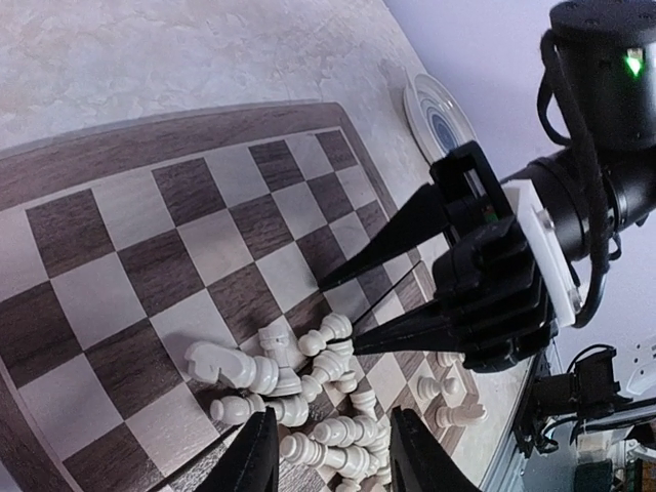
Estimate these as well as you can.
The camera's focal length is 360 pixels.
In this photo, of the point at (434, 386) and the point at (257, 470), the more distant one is the point at (434, 386).
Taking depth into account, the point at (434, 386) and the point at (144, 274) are 20 centimeters apart.
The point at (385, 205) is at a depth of 27 centimeters.
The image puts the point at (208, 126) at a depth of 18 centimeters.
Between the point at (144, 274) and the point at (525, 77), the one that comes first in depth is the point at (144, 274).
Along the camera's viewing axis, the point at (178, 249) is 15 centimeters out.
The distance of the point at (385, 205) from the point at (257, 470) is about 23 centimeters.
